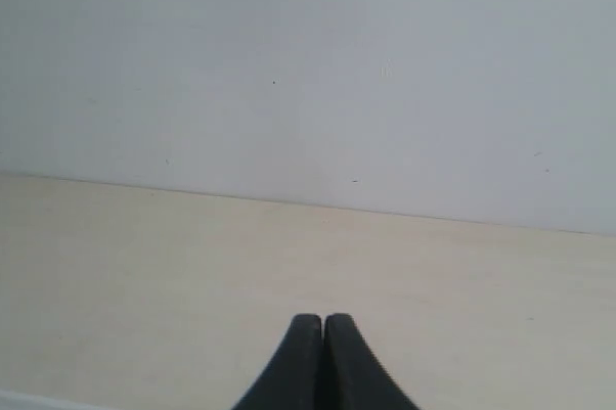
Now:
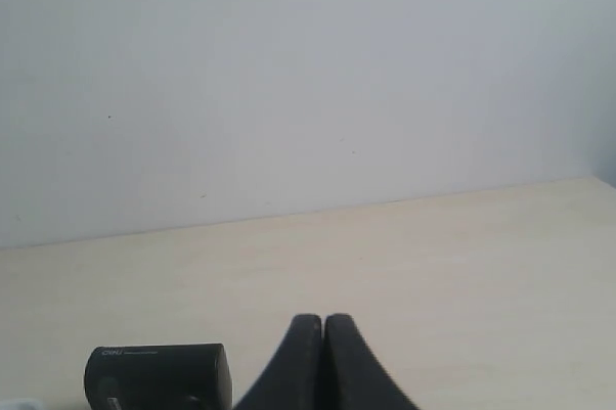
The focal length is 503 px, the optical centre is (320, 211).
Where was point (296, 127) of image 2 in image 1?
[482, 132]
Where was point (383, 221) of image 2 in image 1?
[559, 262]
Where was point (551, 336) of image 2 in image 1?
out of view
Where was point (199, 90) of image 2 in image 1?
[378, 74]
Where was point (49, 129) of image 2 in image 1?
[210, 87]
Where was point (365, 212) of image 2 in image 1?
[538, 241]
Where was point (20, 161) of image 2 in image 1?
[177, 113]
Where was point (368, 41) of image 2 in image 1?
[614, 49]
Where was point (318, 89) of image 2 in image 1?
[525, 95]
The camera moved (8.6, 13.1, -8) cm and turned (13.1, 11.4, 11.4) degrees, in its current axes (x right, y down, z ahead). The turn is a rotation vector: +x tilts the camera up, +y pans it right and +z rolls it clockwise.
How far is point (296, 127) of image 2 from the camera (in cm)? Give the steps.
Match in image 1: (482, 132)
Lens distortion: small
Corrected for the turn = (482, 132) rotated by (-13.1, -11.4, -11.4) degrees = (369, 229)
Shift in y = 229 - 127 = 102 px
Pixels from centre = 229 - 211 = 18 px
Depth = (focal length × move down - pixels from centre × move ahead) / shift = (503 × 13.1 - 18 × (-8)) / 102 = (6589.3 - (-144)) / 102 = 6733.3 / 102 = 66.0 cm
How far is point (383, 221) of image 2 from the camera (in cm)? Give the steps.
Match in image 1: (559, 262)
Lens distortion: small
Corrected for the turn = (559, 262) rotated by (-13.1, -11.4, -11.4) degrees = (469, 336)
Shift in y = 336 - 221 = 115 px
Pixels from centre = 336 - 211 = 125 px
Depth = (focal length × move down - pixels from centre × move ahead) / shift = (503 × 13.1 - 125 × (-8)) / 115 = (6589.3 - (-1000)) / 115 = 7589.3 / 115 = 66.0 cm
